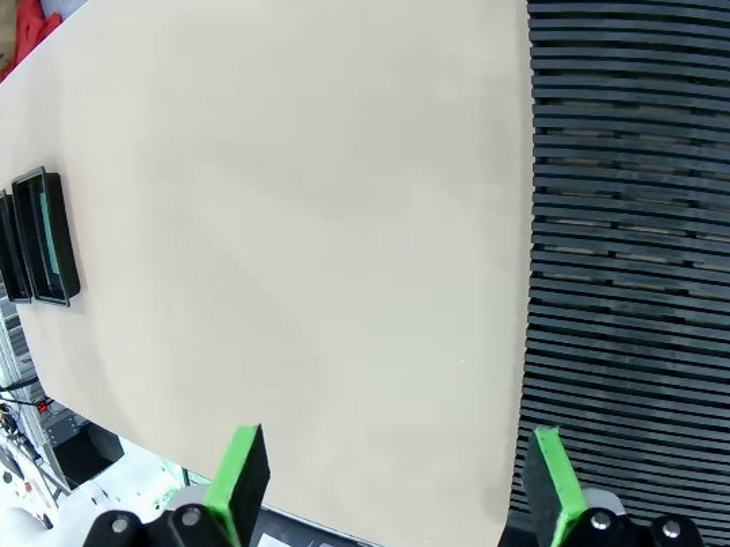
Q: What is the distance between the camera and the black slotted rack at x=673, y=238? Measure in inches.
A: 8.4 in
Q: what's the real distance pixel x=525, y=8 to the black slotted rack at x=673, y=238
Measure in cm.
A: 15.2 cm
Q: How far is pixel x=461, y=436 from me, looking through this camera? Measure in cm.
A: 34.2 cm
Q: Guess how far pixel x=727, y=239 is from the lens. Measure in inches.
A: 7.8 in
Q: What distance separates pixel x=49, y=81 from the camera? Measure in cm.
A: 51.5 cm
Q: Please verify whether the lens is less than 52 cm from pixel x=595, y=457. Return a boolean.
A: True
